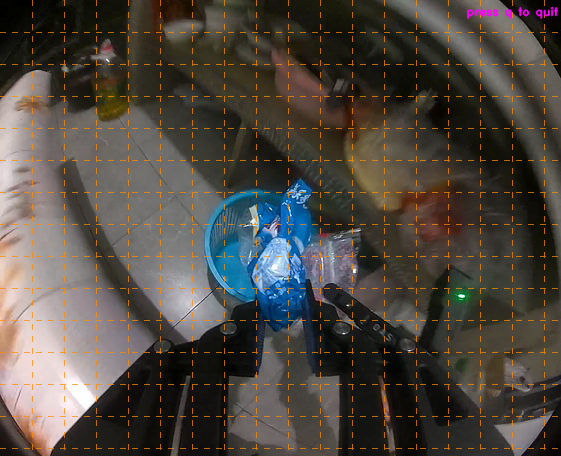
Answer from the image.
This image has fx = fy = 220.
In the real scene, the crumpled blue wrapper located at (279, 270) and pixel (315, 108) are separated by 36.7 centimetres, point to point.
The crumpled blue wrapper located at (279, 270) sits 10.0 centimetres from the camera.
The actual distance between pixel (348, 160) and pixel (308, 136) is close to 8.9 centimetres.
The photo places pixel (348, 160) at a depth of 38.4 centimetres.
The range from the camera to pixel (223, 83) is 38.5 centimetres.
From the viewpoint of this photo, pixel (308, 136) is 38.3 centimetres away.
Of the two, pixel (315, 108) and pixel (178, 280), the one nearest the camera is pixel (315, 108).
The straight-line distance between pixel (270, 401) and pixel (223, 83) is 83.8 centimetres.
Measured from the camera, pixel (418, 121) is 30.4 centimetres away.
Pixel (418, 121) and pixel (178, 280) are 67.6 centimetres apart.
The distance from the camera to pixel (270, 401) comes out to 49.3 centimetres.
